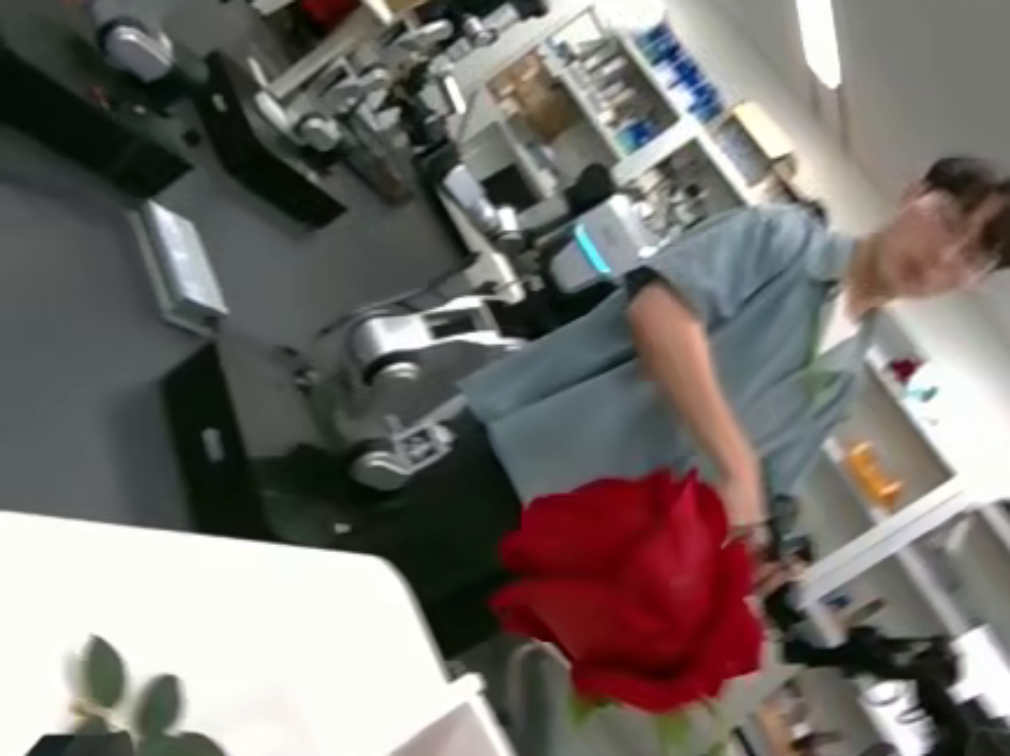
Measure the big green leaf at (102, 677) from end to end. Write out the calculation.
Real size ~ 4.1 cm
Edge pixels: (102, 640), (102, 708)
Size in pixels = 708 - 640 = 68 px
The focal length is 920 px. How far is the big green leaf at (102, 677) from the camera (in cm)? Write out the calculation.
Depth = focal length * real size / size in pixels = 920 * 4.1 / 68 = 55.5 cm
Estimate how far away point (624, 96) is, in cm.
582.1
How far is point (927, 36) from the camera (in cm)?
431.2
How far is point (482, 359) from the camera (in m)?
2.222
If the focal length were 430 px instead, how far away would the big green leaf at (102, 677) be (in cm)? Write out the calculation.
Depth = focal length * real size / size in pixels = 430 * 4.1 / 68 = 25.9 cm
